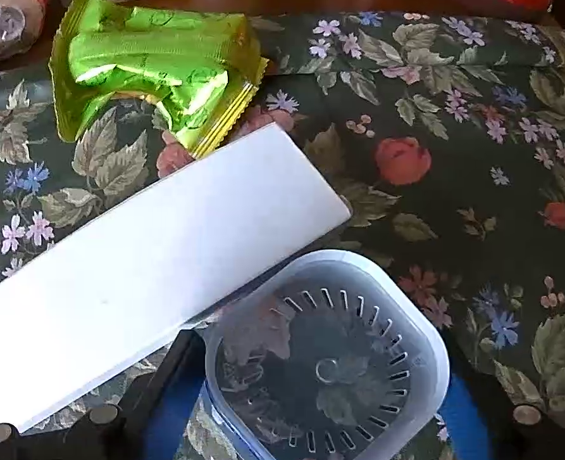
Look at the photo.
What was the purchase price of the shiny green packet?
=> The photo cannot show that.
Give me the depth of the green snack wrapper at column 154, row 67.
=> 13.2 cm.
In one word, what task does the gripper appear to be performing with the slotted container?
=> Grasping
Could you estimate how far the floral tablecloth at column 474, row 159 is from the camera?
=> 16.6 cm.
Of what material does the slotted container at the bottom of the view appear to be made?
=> It appears to be made of translucent plastic.
